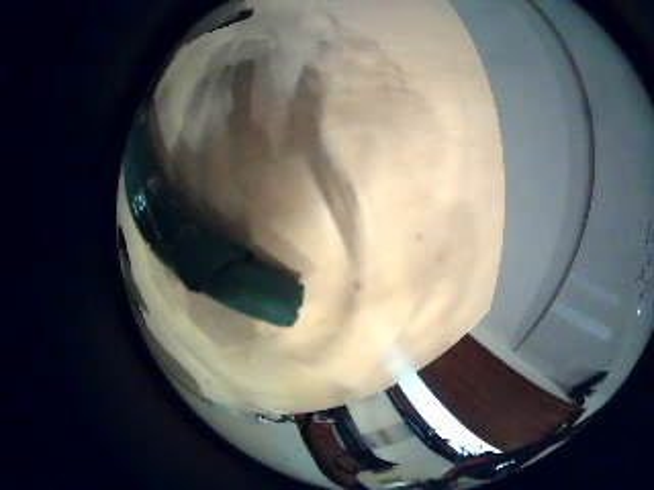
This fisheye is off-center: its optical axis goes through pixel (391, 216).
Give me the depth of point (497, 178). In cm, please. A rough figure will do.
Somewhere near 17 centimetres.
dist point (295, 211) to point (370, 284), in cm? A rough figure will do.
roughly 8 centimetres
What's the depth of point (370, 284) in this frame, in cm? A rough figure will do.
Around 11 centimetres.
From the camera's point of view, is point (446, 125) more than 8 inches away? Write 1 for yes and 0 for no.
0
